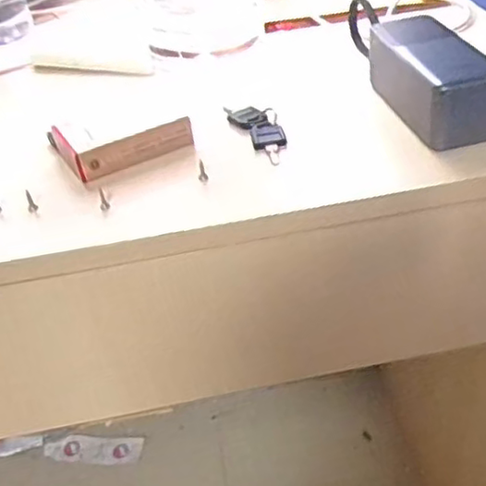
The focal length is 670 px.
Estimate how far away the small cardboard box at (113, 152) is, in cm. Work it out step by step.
Endpoints: (52, 147), (193, 136)
Real size ≈ 10.7 cm
Size in pixels = √((193 − 52)² + (147 − 136)²) = 141 px
Distance from the camera = focal length × real size / size in pixels = 670 × 10.7 / 141 = 50.8 cm
